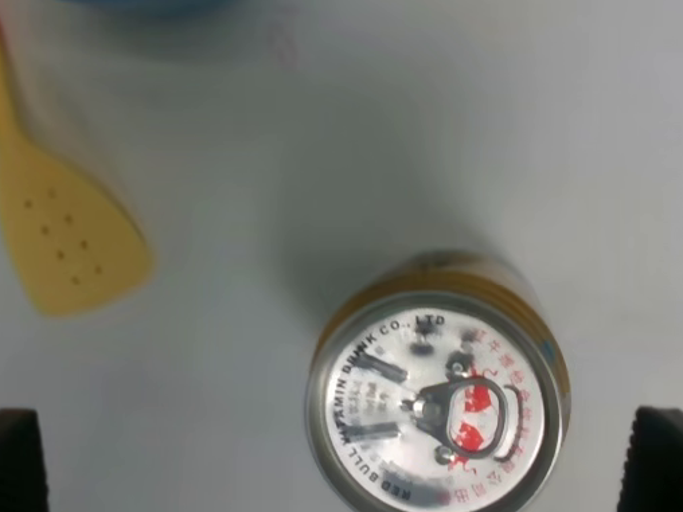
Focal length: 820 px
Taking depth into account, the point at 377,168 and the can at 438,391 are 0.099 meters apart.
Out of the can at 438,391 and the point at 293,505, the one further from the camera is the point at 293,505.
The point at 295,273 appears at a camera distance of 0.272 meters.
